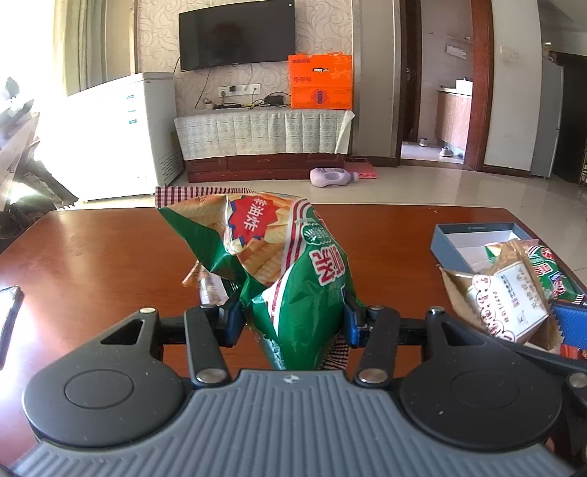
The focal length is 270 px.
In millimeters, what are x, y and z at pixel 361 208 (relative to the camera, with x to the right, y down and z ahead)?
(129, -37, 494)

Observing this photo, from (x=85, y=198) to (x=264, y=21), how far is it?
2004 mm

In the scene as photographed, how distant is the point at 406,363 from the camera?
0.220m

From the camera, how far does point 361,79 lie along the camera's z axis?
6.231 ft

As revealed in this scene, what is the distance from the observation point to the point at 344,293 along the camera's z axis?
0.117 m

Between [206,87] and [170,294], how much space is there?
7.072 feet

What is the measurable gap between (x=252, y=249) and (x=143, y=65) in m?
2.608

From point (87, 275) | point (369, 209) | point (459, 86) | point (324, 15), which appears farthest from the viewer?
point (459, 86)

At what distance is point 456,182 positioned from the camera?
195.0 cm

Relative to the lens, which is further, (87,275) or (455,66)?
(455,66)

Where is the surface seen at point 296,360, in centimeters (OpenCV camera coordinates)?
(0.2, 5.3, 10.1)

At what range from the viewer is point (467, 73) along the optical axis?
2.734 meters

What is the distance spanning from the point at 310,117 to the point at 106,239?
155.9cm

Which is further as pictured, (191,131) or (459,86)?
(459,86)

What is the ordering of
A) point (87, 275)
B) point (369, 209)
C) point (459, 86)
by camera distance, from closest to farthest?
point (87, 275) → point (369, 209) → point (459, 86)

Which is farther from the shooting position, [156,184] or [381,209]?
[156,184]

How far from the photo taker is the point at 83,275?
32.7 cm

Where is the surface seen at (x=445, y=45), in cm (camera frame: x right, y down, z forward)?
(204.0, -242.6, 258.1)

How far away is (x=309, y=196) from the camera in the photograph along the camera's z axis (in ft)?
5.576

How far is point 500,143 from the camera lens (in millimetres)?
2083

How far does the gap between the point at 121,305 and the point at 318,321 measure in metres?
0.294

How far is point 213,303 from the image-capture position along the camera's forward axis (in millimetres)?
264

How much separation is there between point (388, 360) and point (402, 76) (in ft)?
7.791
